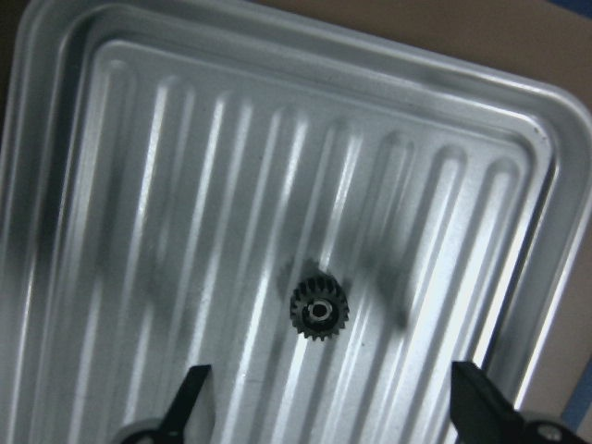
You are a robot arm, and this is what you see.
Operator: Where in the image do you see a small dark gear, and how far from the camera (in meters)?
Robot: x=319, y=312, 0.157 m
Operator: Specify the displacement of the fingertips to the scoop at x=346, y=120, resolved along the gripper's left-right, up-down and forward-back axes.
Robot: There isn't a scoop in this view.
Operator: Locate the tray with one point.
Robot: x=140, y=139
